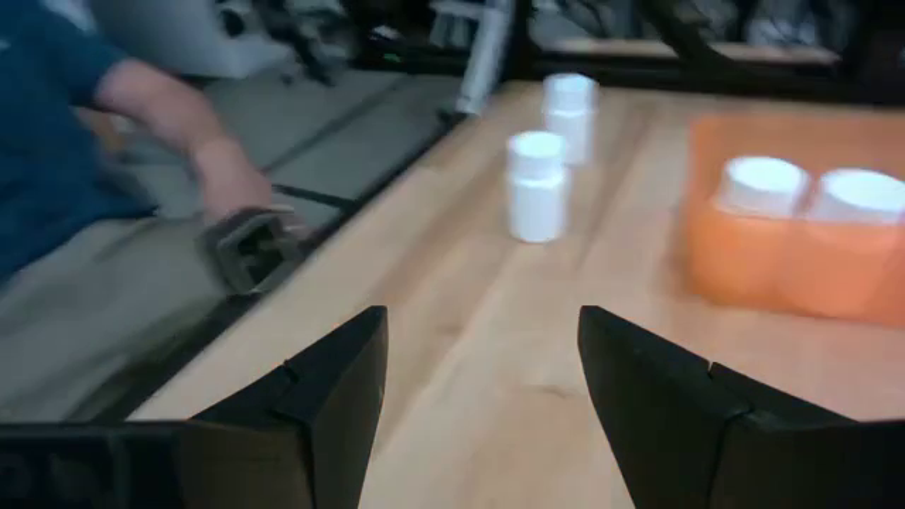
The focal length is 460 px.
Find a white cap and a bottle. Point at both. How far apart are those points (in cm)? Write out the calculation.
White cap: at (765, 183), depth: about 24.0 cm
Bottle: at (535, 170), depth: about 29.9 cm
Difference in the image plane: about 11.2 cm
Depth difference = 29.9 - 24.0 = 5.9 cm
Straight-line distance = sqrt(difference in the image plane^2 + depth difference^2) = sqrt(11.2^2 + 5.9^2) = 12.7 cm
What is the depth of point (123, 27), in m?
3.370
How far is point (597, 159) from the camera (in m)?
0.420
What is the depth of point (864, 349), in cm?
23.6
